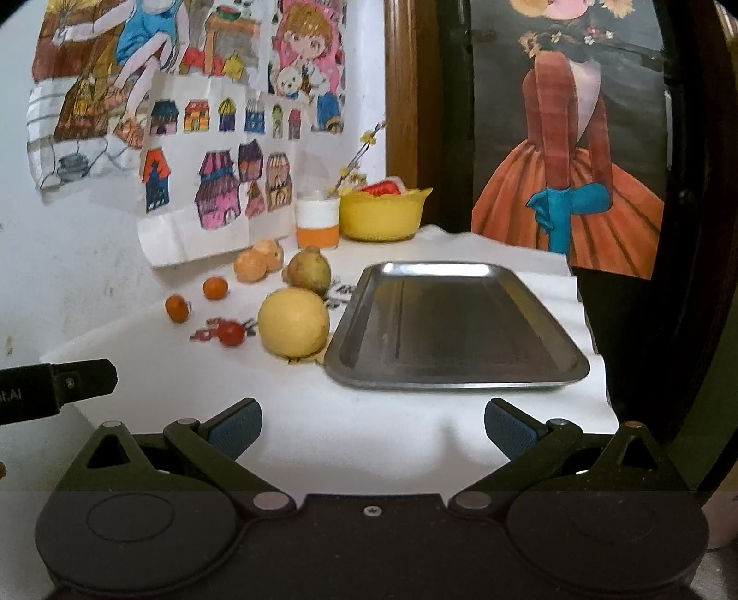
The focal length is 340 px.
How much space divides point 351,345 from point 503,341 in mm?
137

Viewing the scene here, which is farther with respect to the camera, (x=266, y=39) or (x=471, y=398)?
(x=266, y=39)

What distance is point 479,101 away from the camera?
802 mm

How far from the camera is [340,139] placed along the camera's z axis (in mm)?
697

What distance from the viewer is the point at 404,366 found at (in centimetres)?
26.8

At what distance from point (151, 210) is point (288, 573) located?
445mm

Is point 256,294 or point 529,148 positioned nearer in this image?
point 256,294

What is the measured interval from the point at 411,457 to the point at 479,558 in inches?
5.72

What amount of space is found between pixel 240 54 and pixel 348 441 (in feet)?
1.812

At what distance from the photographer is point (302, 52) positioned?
0.509 m

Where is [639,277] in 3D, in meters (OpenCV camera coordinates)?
(0.802, -0.125, 0.806)

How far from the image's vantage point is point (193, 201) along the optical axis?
1.323ft

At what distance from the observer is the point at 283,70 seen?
1.594ft

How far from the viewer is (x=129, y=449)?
62 mm

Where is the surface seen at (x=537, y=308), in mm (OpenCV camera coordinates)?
(172, -11, 332)

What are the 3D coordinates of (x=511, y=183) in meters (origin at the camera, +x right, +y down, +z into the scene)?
(0.394, -0.381, 0.869)

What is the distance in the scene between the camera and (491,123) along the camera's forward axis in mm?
818

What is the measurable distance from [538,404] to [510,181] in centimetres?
83.5

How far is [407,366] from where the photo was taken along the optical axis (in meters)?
0.268

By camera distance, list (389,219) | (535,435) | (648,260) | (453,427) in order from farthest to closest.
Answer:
(648,260)
(389,219)
(453,427)
(535,435)

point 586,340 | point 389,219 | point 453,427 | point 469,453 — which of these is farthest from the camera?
point 389,219

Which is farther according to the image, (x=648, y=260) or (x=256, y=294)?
(x=648, y=260)

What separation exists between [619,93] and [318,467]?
1107 millimetres
